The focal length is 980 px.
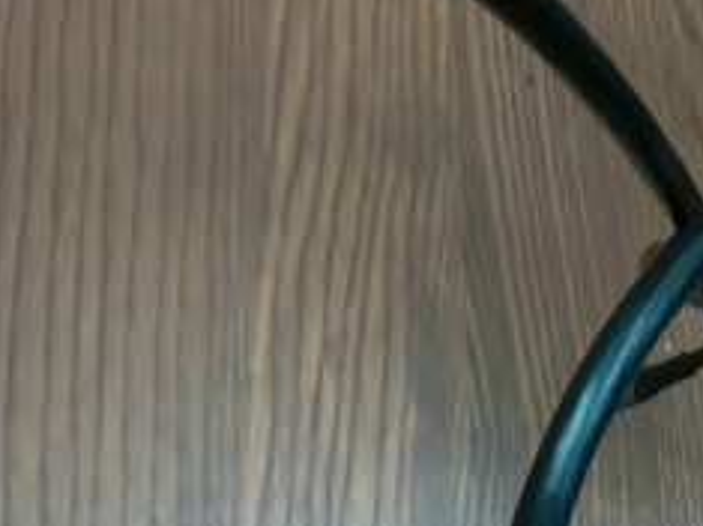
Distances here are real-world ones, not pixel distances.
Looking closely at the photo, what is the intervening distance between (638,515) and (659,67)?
7.18 inches

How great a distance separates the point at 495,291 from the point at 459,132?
69 millimetres

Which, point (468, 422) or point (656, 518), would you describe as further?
point (468, 422)

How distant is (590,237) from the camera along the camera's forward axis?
34.4 cm

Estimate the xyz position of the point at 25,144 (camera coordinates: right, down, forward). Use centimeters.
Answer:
(-11.9, -4.3, 39.6)

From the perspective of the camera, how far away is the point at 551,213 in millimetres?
352

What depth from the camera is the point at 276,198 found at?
14.57 inches

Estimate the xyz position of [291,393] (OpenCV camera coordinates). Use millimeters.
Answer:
(-19, 44, 330)

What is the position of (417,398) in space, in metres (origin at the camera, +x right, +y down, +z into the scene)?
(0.023, 0.045, 0.323)

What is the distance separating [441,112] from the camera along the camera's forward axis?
38.1 centimetres

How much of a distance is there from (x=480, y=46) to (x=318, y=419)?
0.168 metres

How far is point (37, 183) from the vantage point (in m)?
0.386

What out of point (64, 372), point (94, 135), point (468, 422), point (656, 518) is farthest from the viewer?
point (94, 135)

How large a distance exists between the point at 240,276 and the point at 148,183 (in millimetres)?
55

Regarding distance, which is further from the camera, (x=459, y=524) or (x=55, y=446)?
(x=55, y=446)

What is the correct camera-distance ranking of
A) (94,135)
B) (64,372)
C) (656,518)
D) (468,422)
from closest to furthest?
(656,518) < (468,422) < (64,372) < (94,135)

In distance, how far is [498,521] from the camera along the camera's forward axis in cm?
29.8

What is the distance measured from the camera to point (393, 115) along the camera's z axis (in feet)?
1.256

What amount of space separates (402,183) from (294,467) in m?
0.114

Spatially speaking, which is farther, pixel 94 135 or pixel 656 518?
pixel 94 135

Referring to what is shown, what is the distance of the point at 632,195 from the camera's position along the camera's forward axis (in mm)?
351

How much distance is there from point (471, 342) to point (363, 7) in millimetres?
157

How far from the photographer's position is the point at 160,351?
1.130 feet
